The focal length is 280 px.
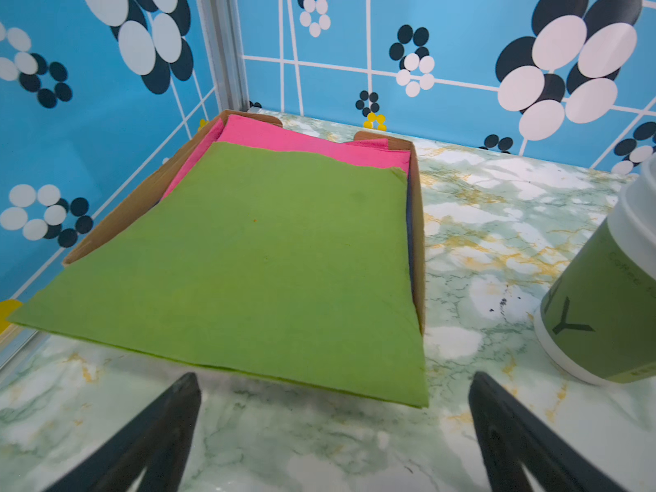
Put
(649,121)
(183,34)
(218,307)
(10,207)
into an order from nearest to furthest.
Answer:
1. (218,307)
2. (10,207)
3. (183,34)
4. (649,121)

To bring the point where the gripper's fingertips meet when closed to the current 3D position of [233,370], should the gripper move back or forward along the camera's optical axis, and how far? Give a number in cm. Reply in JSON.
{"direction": "forward", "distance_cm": 2.9}

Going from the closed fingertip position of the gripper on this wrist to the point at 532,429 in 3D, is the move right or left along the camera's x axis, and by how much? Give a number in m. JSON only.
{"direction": "right", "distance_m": 0.051}

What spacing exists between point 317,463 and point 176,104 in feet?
1.324

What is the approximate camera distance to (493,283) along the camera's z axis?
0.818 ft

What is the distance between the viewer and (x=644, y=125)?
0.380m

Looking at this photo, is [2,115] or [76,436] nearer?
[76,436]

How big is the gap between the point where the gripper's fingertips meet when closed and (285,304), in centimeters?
6.4

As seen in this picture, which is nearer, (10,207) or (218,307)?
(218,307)

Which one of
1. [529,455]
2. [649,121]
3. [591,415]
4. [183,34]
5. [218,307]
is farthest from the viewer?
[649,121]

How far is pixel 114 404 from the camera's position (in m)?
0.171

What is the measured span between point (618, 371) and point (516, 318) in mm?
62

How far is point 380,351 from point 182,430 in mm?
87

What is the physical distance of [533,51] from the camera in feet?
1.159

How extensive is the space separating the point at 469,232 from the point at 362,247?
6.07 inches

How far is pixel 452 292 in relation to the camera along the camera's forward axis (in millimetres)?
240

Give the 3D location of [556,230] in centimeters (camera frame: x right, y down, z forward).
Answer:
(25.2, -1.6, 30.1)

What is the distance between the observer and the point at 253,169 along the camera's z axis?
9.76 inches

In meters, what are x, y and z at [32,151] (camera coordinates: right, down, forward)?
(-0.242, -0.073, 0.222)

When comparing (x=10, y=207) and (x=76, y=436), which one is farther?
(x=10, y=207)

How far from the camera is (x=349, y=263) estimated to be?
186mm

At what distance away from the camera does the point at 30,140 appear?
21.9cm

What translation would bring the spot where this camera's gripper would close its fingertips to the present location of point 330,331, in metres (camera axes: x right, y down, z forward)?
(0.001, -0.004, 0.049)

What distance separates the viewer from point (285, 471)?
0.157 m

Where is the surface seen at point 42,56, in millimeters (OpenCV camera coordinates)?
(-228, -141, 212)

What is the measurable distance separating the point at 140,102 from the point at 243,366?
0.324 meters

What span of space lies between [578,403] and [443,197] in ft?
0.686
